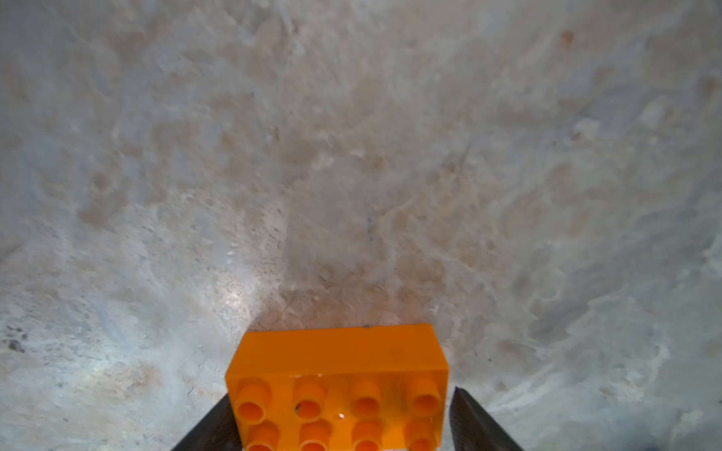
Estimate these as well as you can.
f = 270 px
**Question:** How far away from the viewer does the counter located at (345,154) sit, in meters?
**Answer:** ~0.079 meters.

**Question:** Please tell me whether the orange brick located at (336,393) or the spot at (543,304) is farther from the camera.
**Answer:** The spot at (543,304).

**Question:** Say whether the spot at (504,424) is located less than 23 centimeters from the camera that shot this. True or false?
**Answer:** True.

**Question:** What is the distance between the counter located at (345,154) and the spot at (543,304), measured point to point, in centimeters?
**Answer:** ~8.4 centimeters.

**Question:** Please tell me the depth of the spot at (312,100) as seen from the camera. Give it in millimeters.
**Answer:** ~74 millimeters.

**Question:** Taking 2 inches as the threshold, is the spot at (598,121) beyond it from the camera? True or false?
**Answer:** True.

